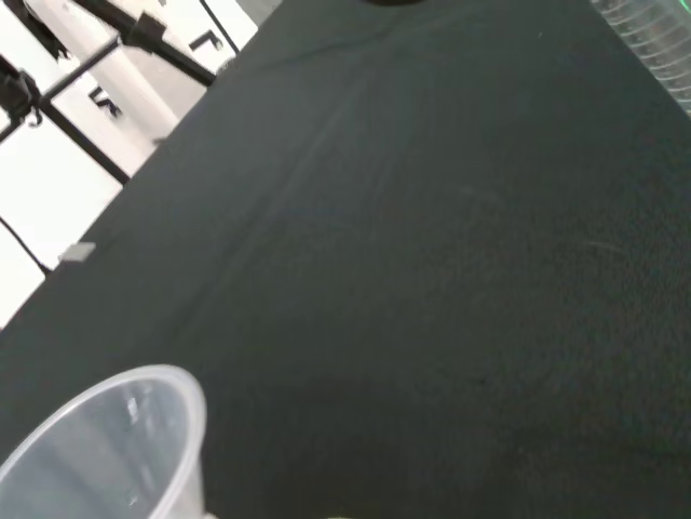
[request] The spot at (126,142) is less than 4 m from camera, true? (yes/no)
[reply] yes
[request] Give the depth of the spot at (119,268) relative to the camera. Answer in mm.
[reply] roughly 535 mm
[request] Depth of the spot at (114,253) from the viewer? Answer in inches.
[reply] roughly 22.0 in
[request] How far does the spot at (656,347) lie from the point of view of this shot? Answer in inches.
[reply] roughly 9.8 in
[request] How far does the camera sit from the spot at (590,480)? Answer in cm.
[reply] roughly 22.9 cm
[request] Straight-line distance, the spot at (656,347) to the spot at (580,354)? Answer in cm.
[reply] roughly 2.8 cm
